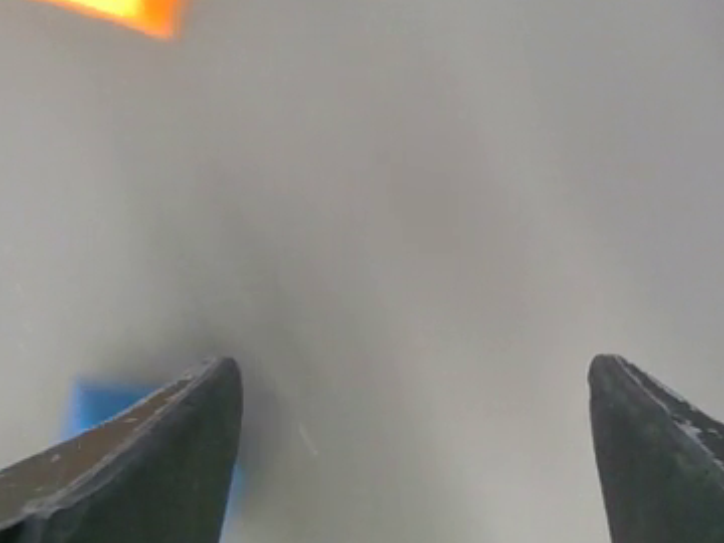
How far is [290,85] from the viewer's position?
1.154 feet

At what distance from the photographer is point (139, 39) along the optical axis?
374 mm

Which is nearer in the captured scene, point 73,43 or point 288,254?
point 288,254

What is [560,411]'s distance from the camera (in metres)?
0.318

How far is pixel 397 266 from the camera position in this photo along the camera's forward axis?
338 millimetres

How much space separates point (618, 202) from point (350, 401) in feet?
0.463

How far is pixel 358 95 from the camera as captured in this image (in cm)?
34.2

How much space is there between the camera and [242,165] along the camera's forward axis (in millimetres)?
359

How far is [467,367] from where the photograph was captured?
32.9 cm

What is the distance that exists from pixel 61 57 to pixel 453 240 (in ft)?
0.688

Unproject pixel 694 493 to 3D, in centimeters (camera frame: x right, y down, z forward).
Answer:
(4.0, 2.7, 9.2)

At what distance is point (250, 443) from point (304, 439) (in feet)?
0.086

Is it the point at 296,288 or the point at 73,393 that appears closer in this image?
the point at 296,288

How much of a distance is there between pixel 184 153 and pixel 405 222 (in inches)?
4.30

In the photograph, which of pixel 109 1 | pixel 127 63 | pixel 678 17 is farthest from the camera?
pixel 127 63

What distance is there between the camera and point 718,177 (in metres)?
0.297

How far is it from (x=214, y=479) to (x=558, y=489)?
0.219 metres

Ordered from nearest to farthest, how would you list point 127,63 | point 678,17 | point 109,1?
point 678,17 < point 109,1 < point 127,63

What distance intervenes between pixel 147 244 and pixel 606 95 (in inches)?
8.46

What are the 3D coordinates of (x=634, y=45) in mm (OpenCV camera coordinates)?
(109, -91, 307)

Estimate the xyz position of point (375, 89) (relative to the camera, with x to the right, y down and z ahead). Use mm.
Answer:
(6, -78, 340)

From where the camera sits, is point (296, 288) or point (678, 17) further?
point (296, 288)

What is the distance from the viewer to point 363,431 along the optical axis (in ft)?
1.126
